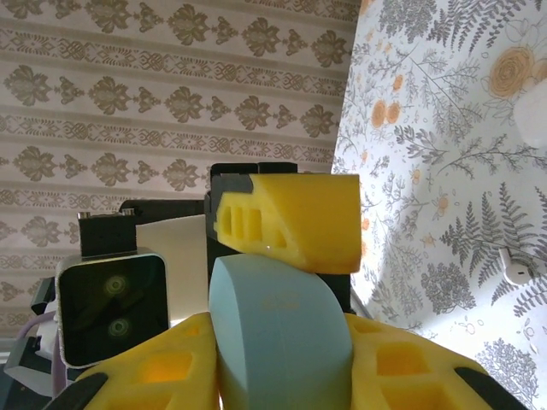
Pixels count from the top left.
the point at (483, 120) distance from viewpoint - 30 cm
the point at (279, 125) distance from viewpoint - 69 cm
the point at (228, 18) distance from viewpoint - 61 cm
the point at (165, 118) distance from viewpoint - 65 cm
the point at (125, 71) distance from viewpoint - 61 cm
the point at (44, 49) distance from viewpoint - 58 cm
lens-to-point at (409, 56) distance - 42 cm
